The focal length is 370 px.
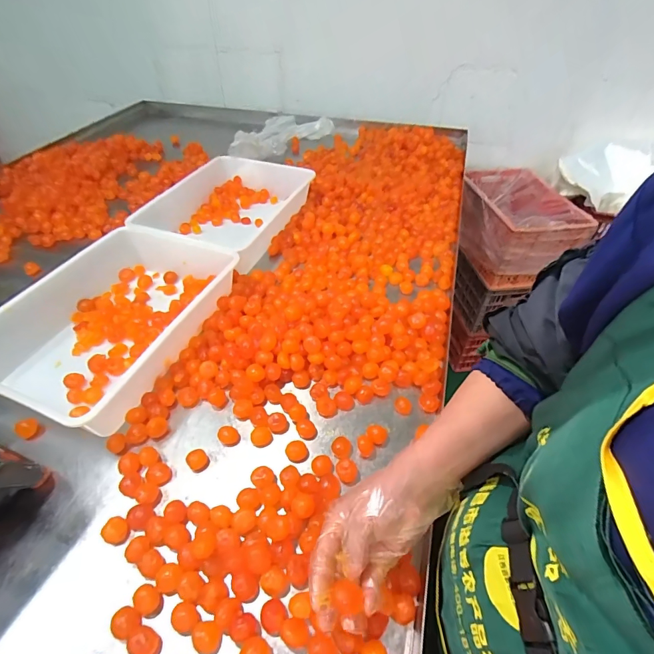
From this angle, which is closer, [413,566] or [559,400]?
[559,400]

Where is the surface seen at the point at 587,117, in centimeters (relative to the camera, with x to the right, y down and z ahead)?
(95.2, -76.7, 139.4)

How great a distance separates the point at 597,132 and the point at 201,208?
1.452 m

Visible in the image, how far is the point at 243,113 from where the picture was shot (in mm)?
1518

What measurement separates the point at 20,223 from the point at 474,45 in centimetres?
151.9

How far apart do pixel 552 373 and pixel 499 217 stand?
1068 mm

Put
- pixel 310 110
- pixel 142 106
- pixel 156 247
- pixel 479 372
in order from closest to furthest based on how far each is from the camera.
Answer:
pixel 479 372, pixel 156 247, pixel 142 106, pixel 310 110

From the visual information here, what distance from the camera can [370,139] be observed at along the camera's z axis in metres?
1.403

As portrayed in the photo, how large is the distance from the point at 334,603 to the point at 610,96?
5.751 ft

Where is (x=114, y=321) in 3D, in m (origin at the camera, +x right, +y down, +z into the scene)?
(-0.401, -0.010, 0.701)

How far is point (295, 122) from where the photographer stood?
1376 millimetres

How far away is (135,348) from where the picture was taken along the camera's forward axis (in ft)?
2.203

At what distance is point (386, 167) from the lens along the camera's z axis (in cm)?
121.4

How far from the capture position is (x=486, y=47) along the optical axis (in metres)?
1.313

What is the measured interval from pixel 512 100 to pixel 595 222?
574mm

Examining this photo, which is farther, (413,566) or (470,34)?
(470,34)

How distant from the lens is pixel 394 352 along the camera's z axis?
0.666 m

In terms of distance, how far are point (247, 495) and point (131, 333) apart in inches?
15.44

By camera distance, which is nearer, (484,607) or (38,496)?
(484,607)

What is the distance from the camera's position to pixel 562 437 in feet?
0.802

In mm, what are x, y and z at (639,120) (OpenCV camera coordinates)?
(1071, -710, 1309)

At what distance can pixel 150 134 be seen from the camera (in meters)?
1.483

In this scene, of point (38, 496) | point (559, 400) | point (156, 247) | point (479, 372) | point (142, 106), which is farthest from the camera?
point (142, 106)
